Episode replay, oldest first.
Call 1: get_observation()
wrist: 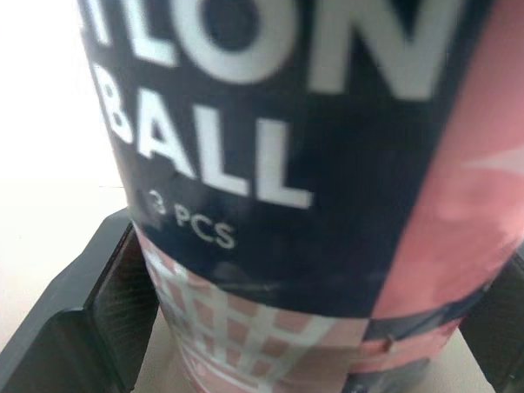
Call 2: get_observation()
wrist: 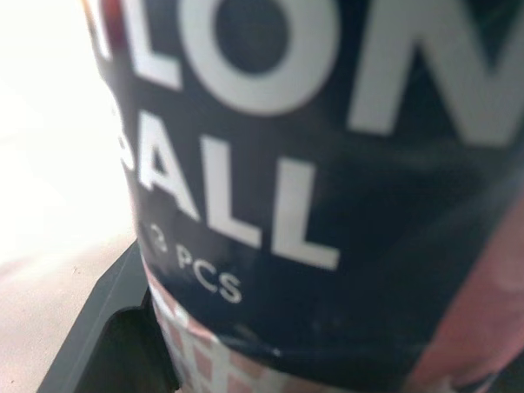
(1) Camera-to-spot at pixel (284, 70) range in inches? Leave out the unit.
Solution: 1.7
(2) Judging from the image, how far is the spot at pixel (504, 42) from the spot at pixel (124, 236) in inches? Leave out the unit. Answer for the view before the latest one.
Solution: 2.5
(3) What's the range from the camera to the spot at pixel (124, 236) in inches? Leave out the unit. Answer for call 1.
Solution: 2.5
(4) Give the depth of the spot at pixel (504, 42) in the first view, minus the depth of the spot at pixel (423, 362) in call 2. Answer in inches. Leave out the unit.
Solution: -1.0
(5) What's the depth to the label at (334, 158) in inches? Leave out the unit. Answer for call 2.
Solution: 1.8
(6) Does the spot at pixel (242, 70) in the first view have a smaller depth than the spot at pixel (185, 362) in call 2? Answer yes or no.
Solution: yes
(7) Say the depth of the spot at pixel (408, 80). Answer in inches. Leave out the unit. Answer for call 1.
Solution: 1.4
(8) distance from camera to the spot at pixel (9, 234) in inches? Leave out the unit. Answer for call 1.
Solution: 4.2
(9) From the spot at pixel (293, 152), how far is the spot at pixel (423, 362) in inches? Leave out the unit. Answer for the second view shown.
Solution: 1.8
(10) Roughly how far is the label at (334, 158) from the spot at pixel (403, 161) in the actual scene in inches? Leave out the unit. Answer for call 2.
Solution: 0.3
